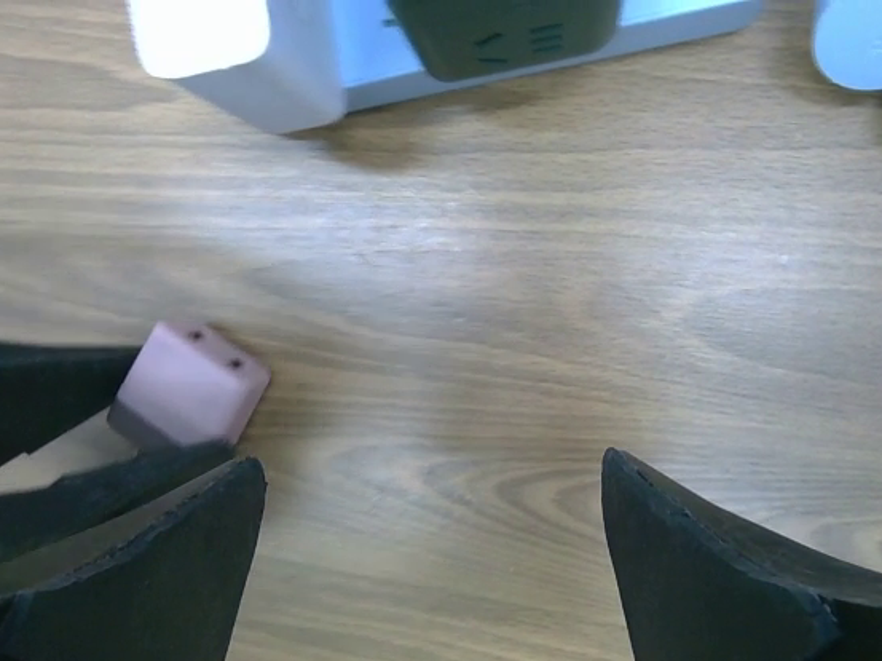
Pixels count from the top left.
Question: Would pulling the white adapter toward the dark green plug mean dragging it to the left in the image?
Answer: no

Question: If the white adapter should be pushed away from the dark green plug, do the fingers go on its left or right side in the camera image?
Answer: right

